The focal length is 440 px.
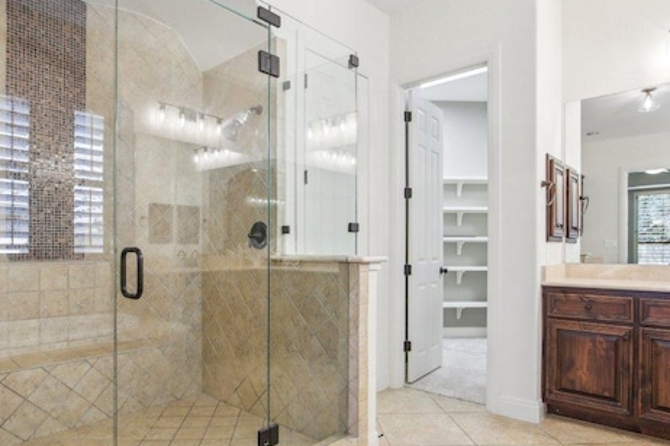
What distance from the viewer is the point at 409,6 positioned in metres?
3.73

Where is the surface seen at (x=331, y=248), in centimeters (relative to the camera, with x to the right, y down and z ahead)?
(-3, 18, 296)

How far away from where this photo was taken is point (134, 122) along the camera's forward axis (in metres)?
2.66

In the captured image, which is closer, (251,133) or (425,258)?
(251,133)

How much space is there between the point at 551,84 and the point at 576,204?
2.91 feet

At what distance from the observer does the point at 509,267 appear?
3.13 meters

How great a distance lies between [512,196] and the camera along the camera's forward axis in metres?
3.14

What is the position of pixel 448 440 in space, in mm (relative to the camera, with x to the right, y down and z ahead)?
(664, 1288, 2572)

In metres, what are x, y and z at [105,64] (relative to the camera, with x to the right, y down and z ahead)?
(-1.53, -1.05, 2.94)

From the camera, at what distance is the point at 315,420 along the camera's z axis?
2.25 metres

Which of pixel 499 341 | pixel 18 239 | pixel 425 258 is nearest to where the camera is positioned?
pixel 18 239

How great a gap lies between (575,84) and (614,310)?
1.68 meters

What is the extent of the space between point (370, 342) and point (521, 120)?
6.09 ft

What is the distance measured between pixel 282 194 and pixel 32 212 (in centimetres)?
150

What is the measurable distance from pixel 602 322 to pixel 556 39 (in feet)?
6.66

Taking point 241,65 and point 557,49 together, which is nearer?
point 241,65

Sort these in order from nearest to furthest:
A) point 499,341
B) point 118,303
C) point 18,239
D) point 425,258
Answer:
1. point 118,303
2. point 18,239
3. point 499,341
4. point 425,258

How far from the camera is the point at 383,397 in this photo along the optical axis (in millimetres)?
3339

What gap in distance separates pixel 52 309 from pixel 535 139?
128 inches

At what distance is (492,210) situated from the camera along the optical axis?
3218 mm

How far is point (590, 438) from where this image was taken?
2652mm

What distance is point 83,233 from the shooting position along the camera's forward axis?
108 inches

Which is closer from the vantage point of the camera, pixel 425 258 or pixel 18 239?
pixel 18 239
